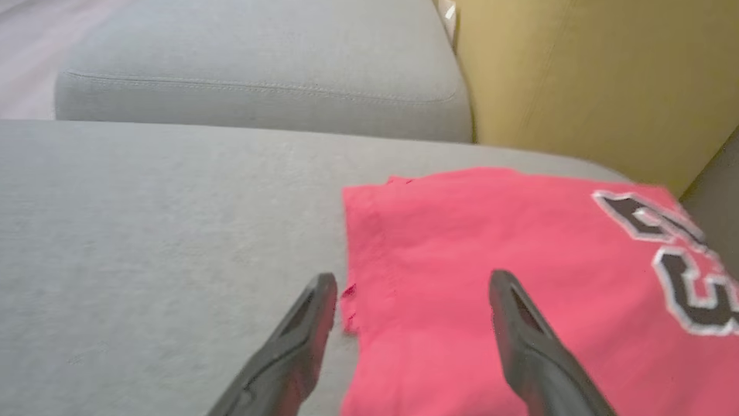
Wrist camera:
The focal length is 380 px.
The camera's distance to the point at (542,57) comes out to 16.7 in.
The camera's distance to the point at (55,214) comes out to 9.4 in.
The camera's distance to the point at (249,259) comes out to 8.7 in.
The camera's distance to the yellow backrest located at (607,45) comes out to 15.2 in.
